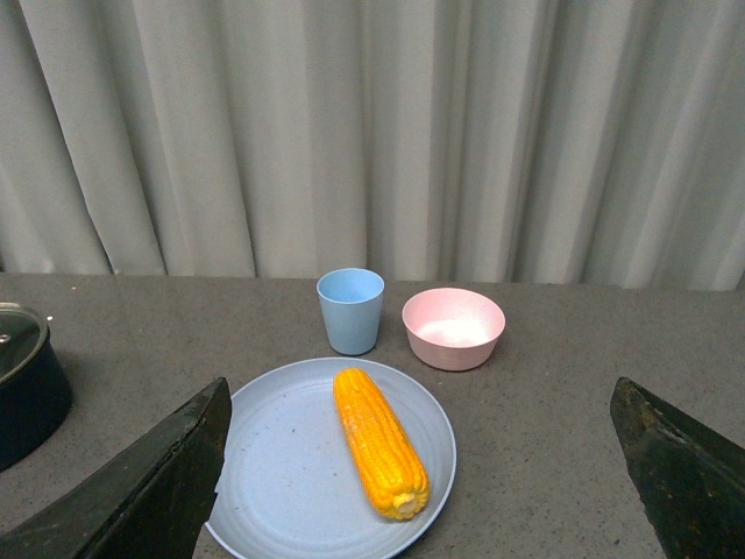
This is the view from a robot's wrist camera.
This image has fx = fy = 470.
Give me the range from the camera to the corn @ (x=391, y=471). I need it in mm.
Roughly 358 millimetres from the viewpoint.
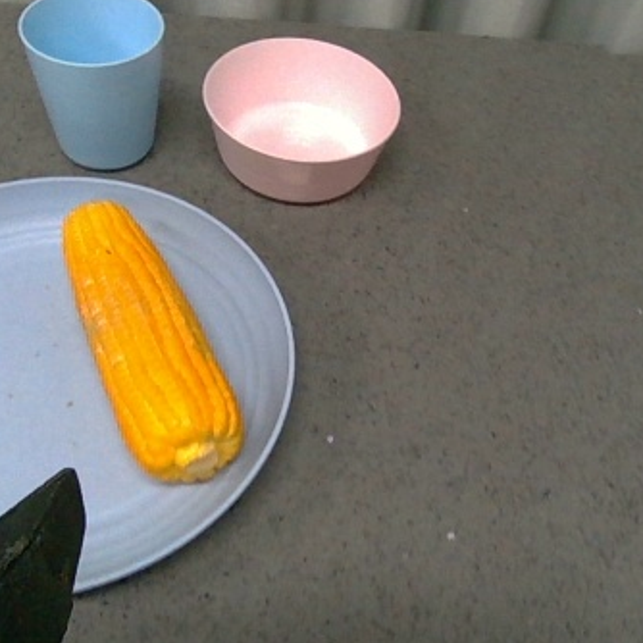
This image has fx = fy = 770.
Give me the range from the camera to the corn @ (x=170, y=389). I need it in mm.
Roughly 314 millimetres from the viewpoint.
